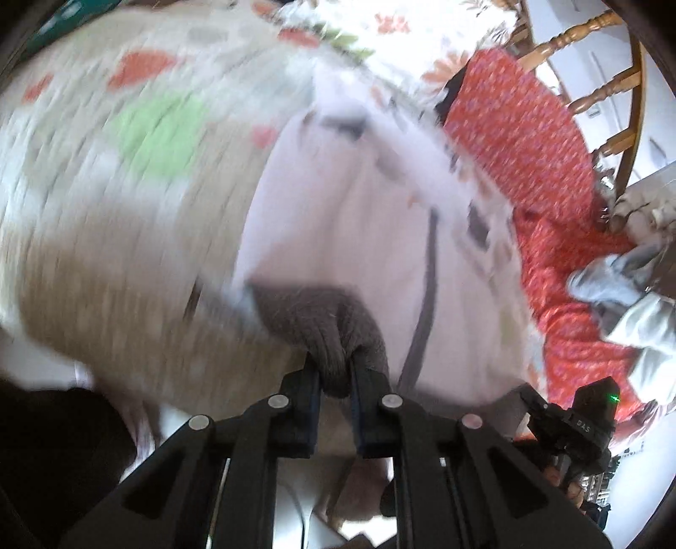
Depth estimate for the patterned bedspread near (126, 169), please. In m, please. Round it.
About 0.12 metres
